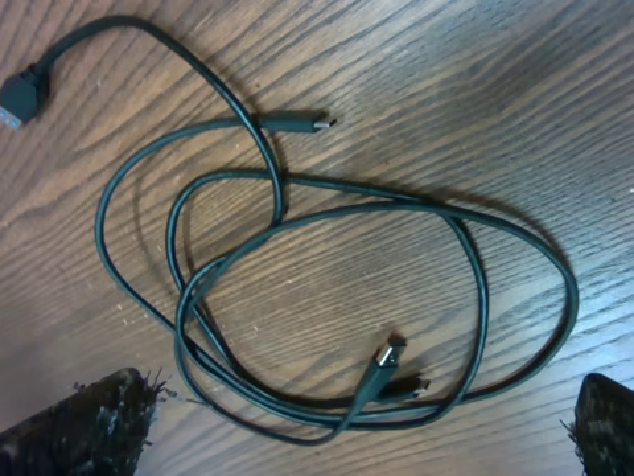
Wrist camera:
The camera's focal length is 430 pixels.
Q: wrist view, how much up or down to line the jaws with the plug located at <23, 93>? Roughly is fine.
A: Up by 5cm
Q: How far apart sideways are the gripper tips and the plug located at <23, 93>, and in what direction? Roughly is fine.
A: Left by 17cm
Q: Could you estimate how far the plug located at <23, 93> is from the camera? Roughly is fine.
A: 21cm
